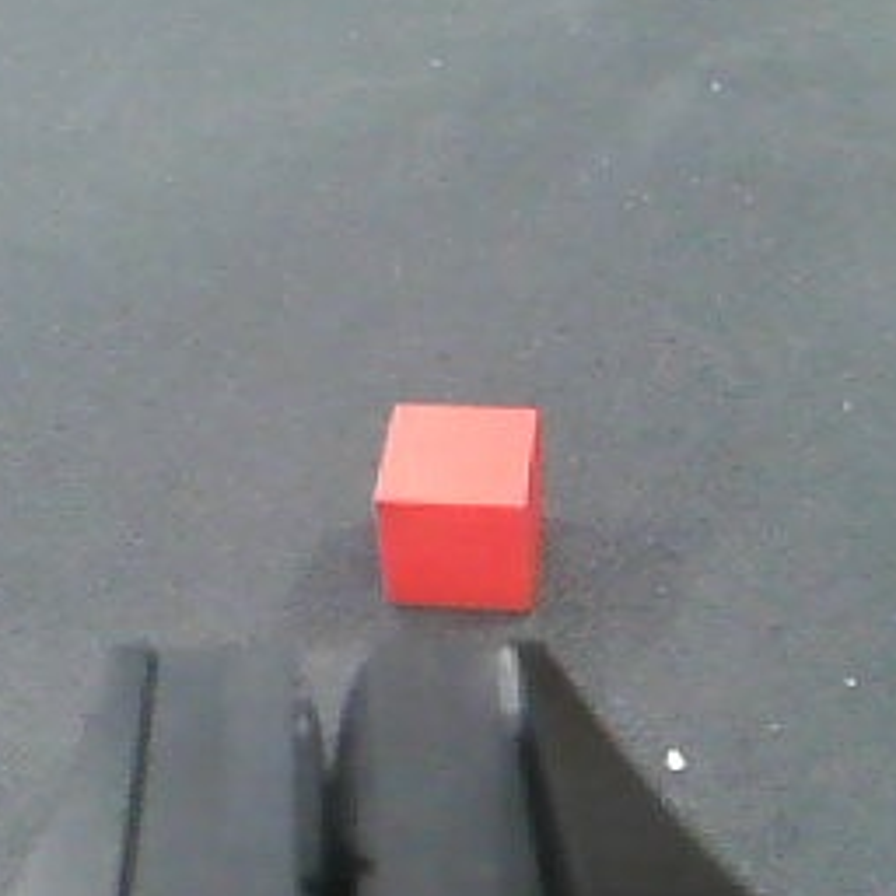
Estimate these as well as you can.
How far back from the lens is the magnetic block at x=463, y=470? 39.7 centimeters
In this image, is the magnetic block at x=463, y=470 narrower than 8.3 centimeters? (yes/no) yes
